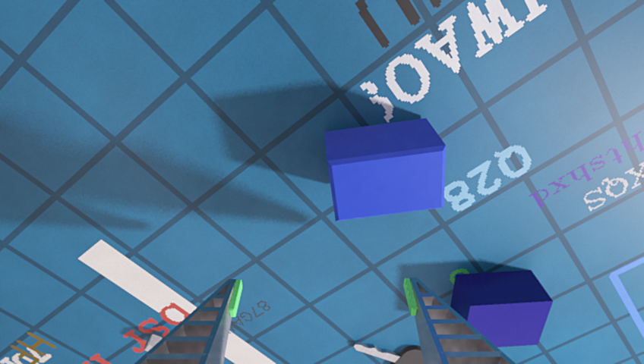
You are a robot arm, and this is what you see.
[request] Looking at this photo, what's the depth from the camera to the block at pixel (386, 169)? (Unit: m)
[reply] 0.139 m from the camera.
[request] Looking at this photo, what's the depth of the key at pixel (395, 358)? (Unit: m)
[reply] 0.233 m from the camera.
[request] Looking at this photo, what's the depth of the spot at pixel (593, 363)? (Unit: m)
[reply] 0.246 m from the camera.
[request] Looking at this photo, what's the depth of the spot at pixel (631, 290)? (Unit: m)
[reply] 0.215 m from the camera.
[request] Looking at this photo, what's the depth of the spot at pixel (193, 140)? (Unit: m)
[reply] 0.162 m from the camera.
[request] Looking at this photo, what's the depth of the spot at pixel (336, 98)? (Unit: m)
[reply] 0.155 m from the camera.
